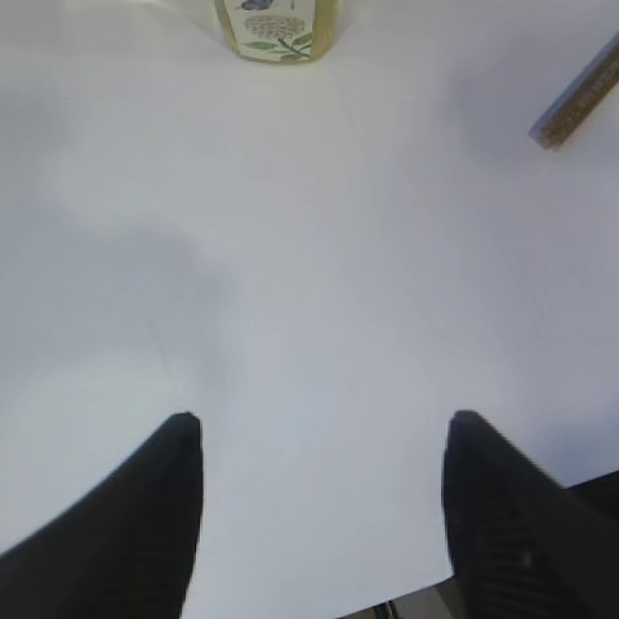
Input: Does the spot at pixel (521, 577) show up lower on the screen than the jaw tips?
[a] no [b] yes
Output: [b]
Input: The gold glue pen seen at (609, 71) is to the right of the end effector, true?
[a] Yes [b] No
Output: [a]
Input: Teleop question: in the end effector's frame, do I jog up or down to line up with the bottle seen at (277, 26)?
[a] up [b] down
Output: [a]
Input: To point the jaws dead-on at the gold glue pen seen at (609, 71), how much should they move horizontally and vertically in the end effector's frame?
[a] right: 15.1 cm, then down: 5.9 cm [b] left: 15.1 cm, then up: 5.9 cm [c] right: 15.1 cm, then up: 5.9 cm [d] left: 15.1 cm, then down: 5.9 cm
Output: [c]
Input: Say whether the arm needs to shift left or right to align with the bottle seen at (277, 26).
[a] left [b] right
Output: [a]
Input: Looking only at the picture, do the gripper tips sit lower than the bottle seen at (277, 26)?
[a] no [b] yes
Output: [b]
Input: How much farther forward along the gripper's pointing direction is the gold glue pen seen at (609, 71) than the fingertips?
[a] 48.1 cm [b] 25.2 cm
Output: [b]
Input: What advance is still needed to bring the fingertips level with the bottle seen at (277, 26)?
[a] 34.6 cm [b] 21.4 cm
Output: [b]
